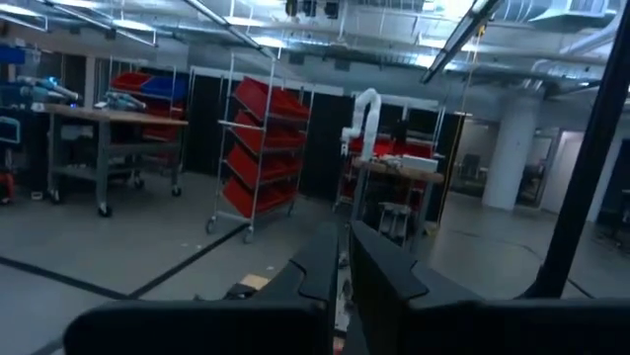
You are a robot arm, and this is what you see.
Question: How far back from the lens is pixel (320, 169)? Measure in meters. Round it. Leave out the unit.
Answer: 4.6

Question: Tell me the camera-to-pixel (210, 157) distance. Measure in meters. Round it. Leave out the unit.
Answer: 5.1

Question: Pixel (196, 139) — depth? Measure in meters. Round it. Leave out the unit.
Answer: 5.1

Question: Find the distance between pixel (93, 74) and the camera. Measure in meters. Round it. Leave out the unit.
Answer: 4.9

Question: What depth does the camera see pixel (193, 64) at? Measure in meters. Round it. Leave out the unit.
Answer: 5.2

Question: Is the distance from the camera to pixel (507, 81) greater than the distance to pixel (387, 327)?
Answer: Yes.

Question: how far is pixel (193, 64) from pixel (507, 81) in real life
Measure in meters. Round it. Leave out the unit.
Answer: 5.0

